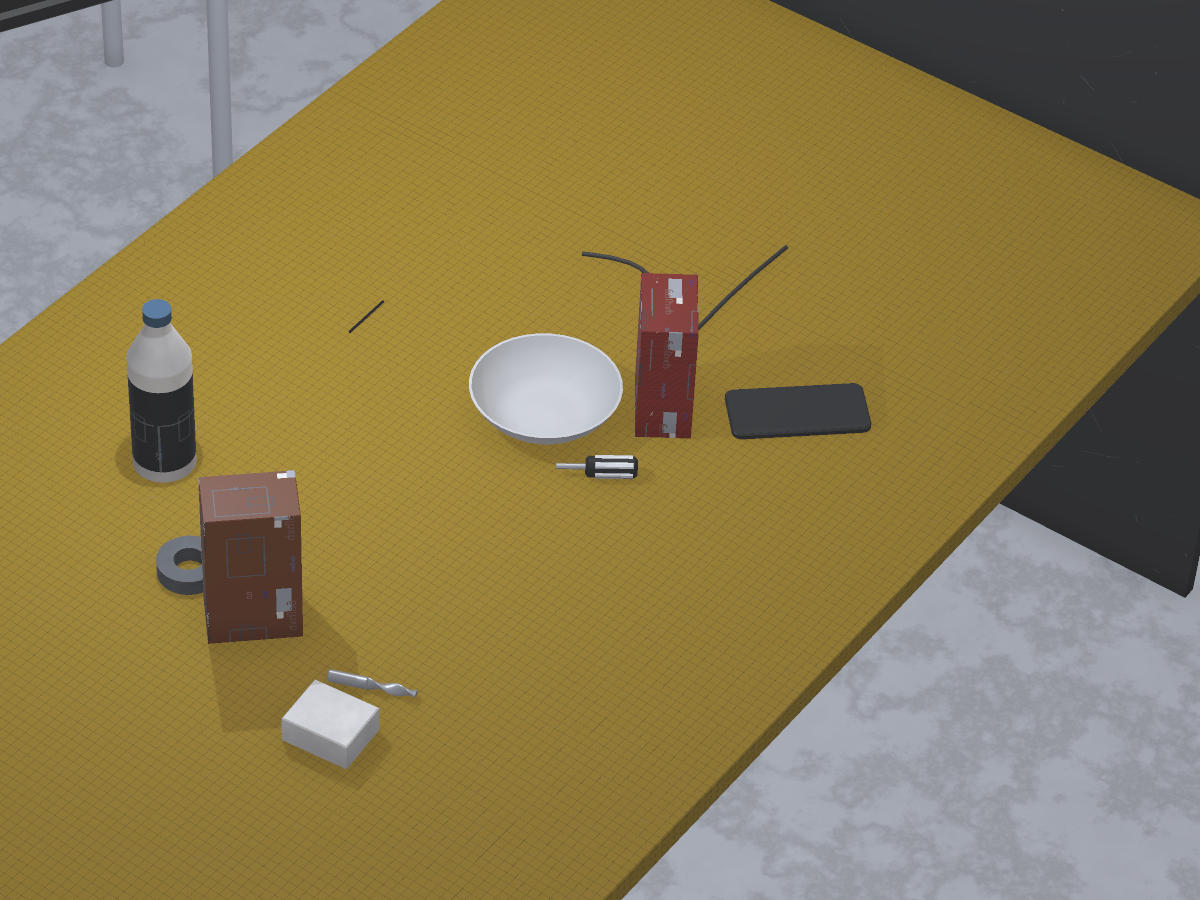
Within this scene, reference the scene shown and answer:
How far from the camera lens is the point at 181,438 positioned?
13.720ft

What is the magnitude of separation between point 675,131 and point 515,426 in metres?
0.55

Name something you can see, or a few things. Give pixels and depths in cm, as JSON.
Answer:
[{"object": "block", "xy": [330, 724], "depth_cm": 392.9}]

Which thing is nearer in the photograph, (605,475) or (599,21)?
(605,475)

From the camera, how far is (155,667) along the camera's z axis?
13.194 ft

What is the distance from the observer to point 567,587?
4126 mm

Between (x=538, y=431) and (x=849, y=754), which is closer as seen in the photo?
(x=538, y=431)

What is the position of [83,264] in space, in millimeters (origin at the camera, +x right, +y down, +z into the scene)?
(-702, -252, 5395)

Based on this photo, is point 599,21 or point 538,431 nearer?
point 538,431

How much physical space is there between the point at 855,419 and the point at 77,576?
2.823ft

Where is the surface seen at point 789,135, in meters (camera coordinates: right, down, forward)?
(0.223, -0.371, 4.678)

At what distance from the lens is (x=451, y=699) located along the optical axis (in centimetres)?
400.5

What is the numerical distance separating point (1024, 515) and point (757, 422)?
35.23 inches

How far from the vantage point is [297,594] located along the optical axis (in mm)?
4016

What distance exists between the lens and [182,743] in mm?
3949

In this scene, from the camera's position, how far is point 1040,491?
506.6 cm

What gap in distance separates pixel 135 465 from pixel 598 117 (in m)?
0.79

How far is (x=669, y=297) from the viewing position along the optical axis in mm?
4228
